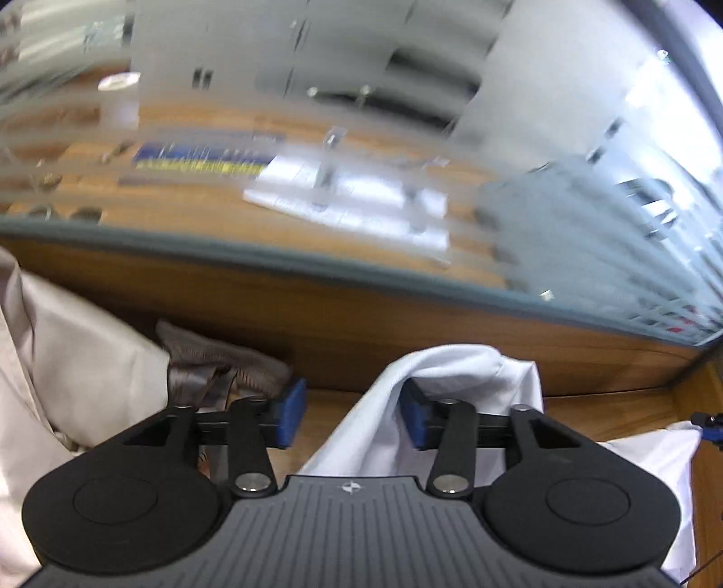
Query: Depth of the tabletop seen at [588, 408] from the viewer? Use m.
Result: 0.343 metres.
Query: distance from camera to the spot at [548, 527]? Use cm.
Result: 4.3 centimetres.
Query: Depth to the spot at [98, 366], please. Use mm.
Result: 148 millimetres.
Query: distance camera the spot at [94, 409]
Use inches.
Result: 5.6 inches.
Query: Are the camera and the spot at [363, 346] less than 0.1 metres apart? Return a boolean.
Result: False
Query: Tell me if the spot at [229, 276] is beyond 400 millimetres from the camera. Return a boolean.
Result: False
